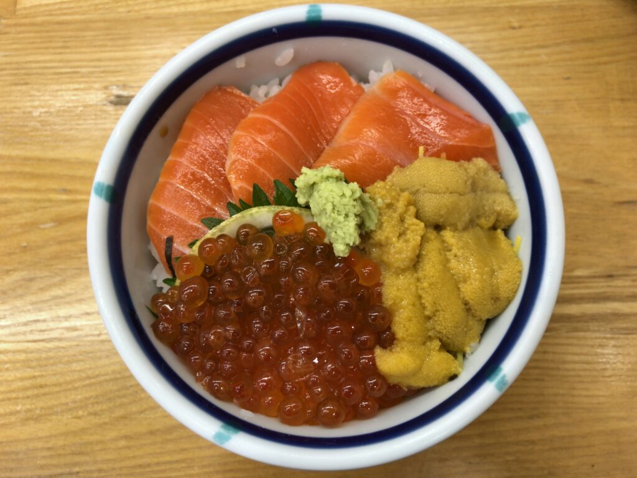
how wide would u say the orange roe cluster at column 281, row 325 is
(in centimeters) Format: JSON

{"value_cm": 8.3}

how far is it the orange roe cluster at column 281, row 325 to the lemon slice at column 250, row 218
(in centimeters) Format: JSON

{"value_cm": 3.5}

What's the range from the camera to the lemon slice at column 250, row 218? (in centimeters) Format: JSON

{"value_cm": 22.0}

